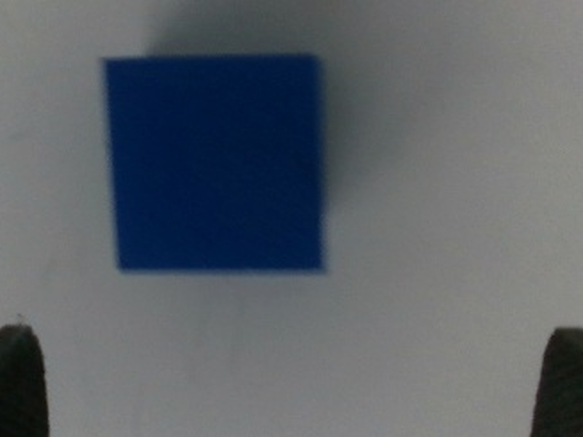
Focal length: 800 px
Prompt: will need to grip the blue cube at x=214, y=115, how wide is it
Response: ~4.8 cm

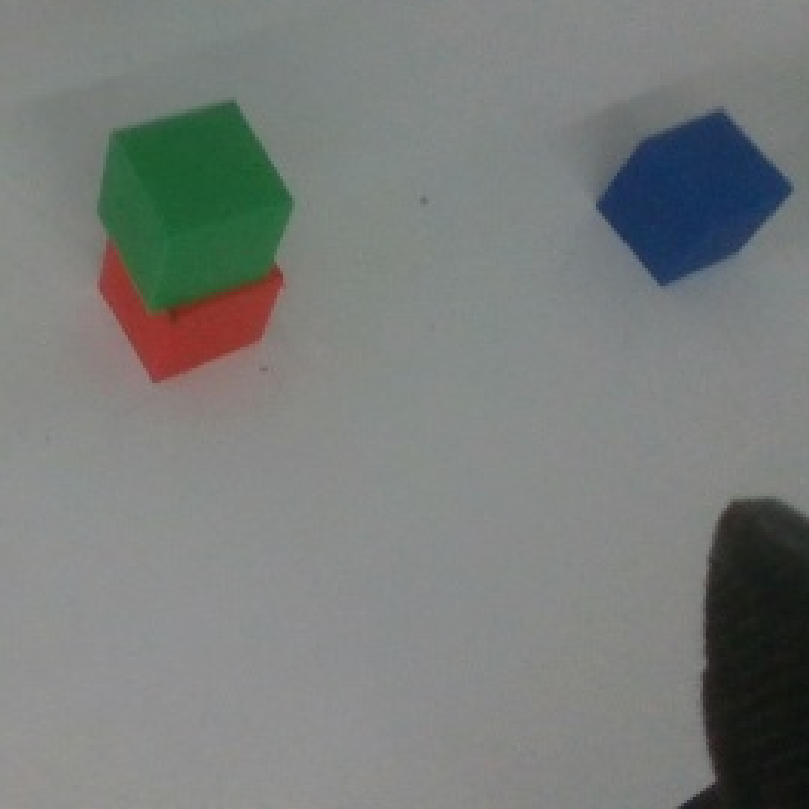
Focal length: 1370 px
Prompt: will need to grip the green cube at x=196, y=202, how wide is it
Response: ~6.8 cm

